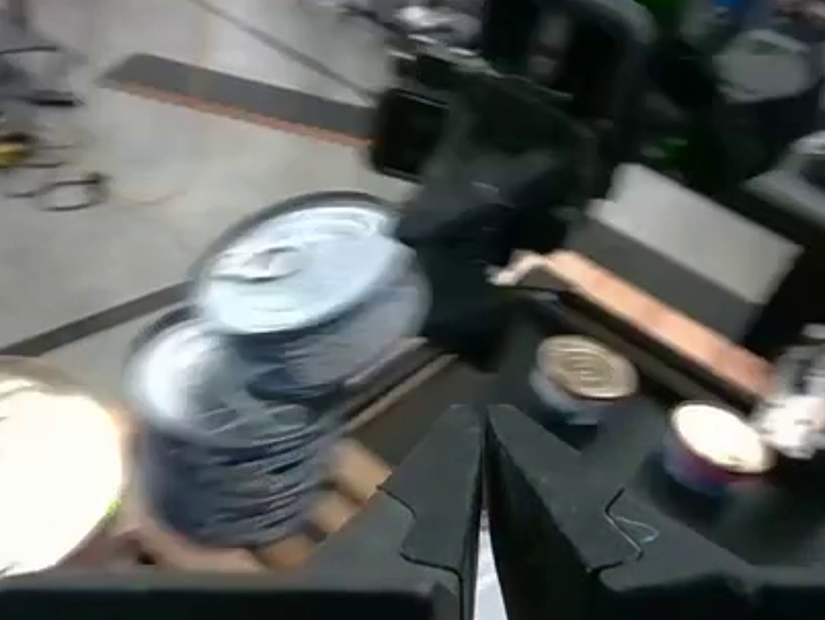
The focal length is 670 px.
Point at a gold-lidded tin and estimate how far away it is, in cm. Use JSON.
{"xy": [583, 374], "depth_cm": 62.7}
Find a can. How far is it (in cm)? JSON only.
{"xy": [719, 454], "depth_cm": 58.2}
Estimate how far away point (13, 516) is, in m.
0.171
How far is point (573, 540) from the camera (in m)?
0.063
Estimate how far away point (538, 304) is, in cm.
76.4
